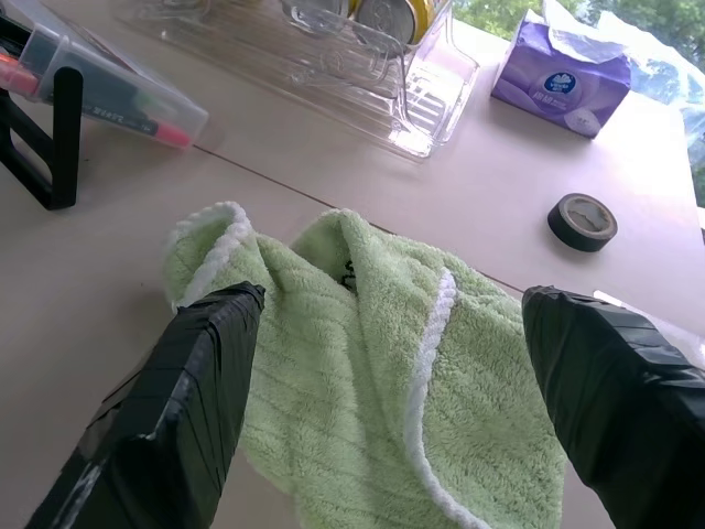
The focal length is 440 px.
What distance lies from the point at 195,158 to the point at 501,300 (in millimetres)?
229

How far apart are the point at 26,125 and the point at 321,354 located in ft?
0.718

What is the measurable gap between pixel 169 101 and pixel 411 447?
9.96 inches

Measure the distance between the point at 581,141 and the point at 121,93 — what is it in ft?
1.312

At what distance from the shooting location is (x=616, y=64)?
1.362 ft

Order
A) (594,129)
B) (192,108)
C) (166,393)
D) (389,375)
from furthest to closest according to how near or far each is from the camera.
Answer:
(594,129) > (192,108) > (389,375) > (166,393)

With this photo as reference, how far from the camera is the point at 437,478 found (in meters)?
0.173

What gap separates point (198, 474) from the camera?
0.063 m

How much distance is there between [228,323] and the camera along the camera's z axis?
8.0cm

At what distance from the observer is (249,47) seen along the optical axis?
365 millimetres

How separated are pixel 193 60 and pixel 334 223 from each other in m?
0.246

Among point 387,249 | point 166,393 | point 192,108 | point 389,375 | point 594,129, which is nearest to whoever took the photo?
point 166,393

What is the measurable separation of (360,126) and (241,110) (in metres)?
0.098

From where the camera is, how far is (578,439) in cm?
7.5

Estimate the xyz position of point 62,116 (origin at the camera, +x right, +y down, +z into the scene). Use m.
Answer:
(-0.149, -0.077, 0.225)

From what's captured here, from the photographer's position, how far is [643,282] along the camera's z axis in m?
0.321

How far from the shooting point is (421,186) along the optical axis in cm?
33.9

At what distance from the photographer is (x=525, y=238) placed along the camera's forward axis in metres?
0.324

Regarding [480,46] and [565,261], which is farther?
[480,46]

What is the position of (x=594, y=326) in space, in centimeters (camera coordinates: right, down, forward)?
(4.2, 1.1, 7.4)

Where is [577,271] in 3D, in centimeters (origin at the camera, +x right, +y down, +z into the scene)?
(16.7, 0.6, 31.5)

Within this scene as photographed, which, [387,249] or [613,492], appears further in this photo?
[387,249]
